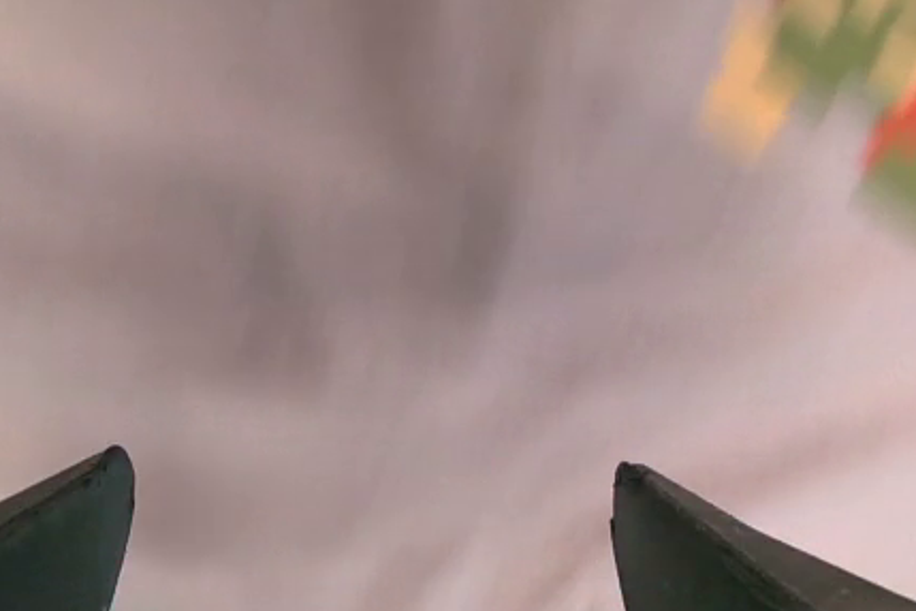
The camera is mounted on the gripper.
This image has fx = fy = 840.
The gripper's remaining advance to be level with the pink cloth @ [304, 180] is 5.7 cm.
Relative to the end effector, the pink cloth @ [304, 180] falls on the left.
